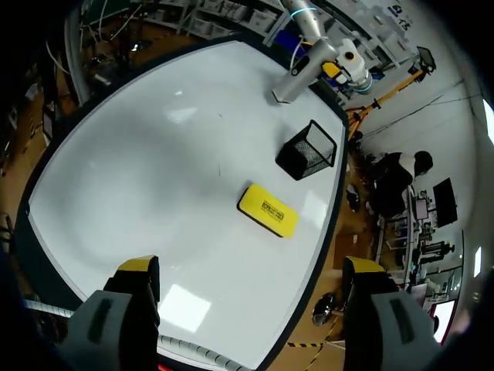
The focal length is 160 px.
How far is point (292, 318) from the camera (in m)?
0.252
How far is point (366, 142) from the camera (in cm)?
214.2
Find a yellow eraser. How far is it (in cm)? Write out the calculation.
Location: (258, 204)
Endpoints: (260, 224), (278, 199)
Size in the image = √((278 - 260)² + (224 - 199)²) = 31 px
Physical size ≈ 5.4 cm
Depth = focal length · physical size / size in the image = 160 · 5.4 / 31 = 27.9 cm
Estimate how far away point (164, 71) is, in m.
0.282
